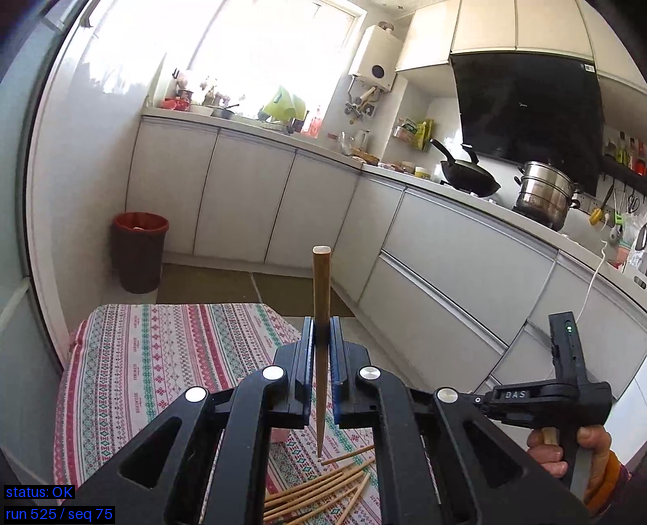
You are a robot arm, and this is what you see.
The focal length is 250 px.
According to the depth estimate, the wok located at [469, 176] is 38 inches from the camera.
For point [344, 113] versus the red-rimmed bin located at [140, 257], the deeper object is point [344, 113].
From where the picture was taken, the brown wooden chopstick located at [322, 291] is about 4 inches away.
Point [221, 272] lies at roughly 51 inches from the camera.
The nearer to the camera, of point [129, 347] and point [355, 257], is point [129, 347].
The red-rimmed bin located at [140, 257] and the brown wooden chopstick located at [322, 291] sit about 40 inches from each other.
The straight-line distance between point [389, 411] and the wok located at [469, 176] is 47 inches.
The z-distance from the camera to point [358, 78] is 58 inches.
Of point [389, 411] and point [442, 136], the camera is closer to point [389, 411].
